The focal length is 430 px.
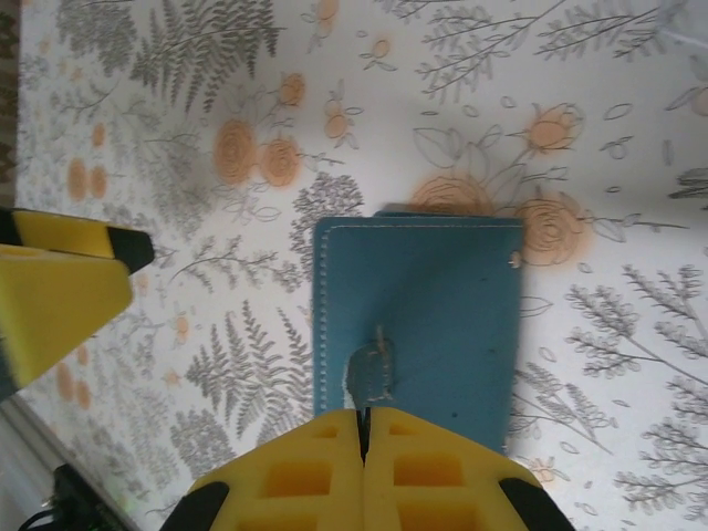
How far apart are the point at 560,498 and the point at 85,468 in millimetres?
435

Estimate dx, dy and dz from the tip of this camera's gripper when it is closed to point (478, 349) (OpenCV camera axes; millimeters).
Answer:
(43, -5, 66)

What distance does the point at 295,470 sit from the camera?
0.071 meters

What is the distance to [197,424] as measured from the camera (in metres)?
0.305

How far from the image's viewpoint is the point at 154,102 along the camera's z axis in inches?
12.30

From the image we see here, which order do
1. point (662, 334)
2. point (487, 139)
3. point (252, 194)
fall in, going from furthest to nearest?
point (252, 194) → point (487, 139) → point (662, 334)

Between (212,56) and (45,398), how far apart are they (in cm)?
41.4

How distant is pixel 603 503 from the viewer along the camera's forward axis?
16.2 centimetres

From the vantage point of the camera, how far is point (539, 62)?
16.5cm

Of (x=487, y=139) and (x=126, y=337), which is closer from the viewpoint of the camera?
(x=487, y=139)

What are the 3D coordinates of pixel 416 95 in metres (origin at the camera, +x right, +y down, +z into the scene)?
(0.027, -0.077, 0.195)

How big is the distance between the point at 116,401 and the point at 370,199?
0.306 metres

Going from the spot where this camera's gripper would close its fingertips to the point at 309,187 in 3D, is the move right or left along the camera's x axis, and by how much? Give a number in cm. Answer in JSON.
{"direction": "left", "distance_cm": 2.7}

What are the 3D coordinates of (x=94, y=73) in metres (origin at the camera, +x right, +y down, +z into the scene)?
(-0.222, -0.162, 0.361)

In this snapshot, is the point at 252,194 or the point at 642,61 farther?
the point at 252,194

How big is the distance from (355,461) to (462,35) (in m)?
0.177

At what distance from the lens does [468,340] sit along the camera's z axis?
0.157 m

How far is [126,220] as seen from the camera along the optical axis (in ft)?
1.126

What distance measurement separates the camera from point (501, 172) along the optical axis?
17.6cm

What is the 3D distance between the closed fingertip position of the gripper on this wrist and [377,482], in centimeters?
3.1

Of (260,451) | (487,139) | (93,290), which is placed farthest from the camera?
(487,139)

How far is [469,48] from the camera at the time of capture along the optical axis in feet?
0.592

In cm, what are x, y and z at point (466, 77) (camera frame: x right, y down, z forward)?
(4.6, -7.9, 18.2)

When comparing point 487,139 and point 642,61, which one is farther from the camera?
point 487,139

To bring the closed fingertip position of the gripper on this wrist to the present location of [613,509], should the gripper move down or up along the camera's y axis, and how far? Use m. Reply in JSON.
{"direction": "down", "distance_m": 0.056}

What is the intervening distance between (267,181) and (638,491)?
224 mm

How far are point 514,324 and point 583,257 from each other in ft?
0.118
